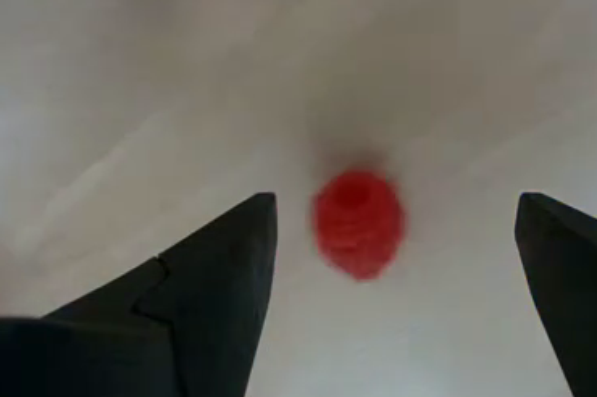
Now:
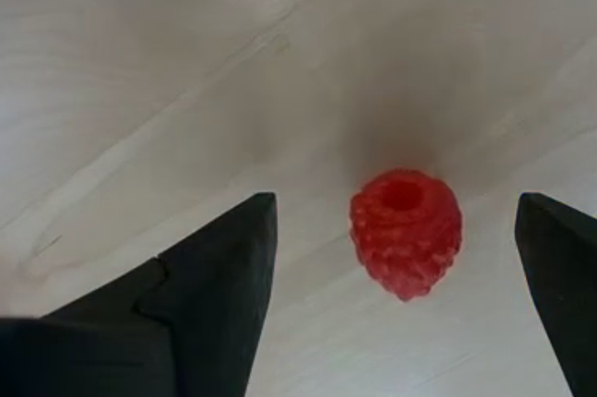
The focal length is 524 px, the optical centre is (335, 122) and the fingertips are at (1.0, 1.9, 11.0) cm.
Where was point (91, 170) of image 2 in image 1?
[87, 175]
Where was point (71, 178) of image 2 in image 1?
[70, 182]
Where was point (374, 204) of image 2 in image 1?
[329, 203]
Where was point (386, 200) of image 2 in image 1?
[338, 200]
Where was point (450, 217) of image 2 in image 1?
[396, 212]
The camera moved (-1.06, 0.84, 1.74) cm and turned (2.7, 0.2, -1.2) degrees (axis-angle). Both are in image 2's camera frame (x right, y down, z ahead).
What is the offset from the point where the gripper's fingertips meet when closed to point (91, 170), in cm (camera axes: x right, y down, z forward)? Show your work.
In image 1: (87, 175)
Lens distortion: small
With the camera's turn undone = (87, 175) rotated by (-2.7, -0.2, 1.2) degrees = (82, 195)
Disparity in y = 195 - 170 = 25 px
Pixels from centre = 195 - 122 = 73 px
Depth = (focal length × move down - pixels from centre × move ahead) / disparity = (524 × 0.84 - 73 × 1.74) / 25 = (440.16 - 127.02) / 25 = 313.14 / 25 = 12.5 cm
Right of the camera = (x - centre x) × depth / focal length = (91 - 335) × 12.5 / 524 = -5.8 cm
Down from the camera = (y - centre y) × depth / focal length = (170 - 122) × 12.5 / 524 = 1.1 cm
Offset = (right, down, depth) - fingertips = (-5.8, 1.1, 12.5) - (1.0, 1.9, 11.0) = (-6.8, -0.8, 1.5) cm
Between the fingers? no
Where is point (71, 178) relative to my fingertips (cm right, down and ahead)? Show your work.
In image 1: (70, 182)
Lens distortion: small
With the camera's turn undone = (70, 182) rotated by (-2.7, -0.2, 1.2) degrees = (65, 202)
Disparity in y = 202 - 178 = 24 px
Pixels from centre = 202 - 122 = 80 px
Depth = (focal length × move down - pixels from centre × move ahead) / disparity = (524 × 0.84 - 80 × 1.74) / 24 = (440.16 - 139.2) / 24 = 300.96 / 24 = 12.5 cm
Right of the camera = (x - centre x) × depth / focal length = (71 - 335) × 12.5 / 524 = -6.3 cm
Down from the camera = (y - centre y) × depth / focal length = (178 - 122) × 12.5 / 524 = 1.3 cm
Offset = (right, down, depth) - fingertips = (-6.3, 1.3, 12.5) - (1.0, 1.9, 11.0) = (-7.3, -0.6, 1.5) cm
Between the fingers? no
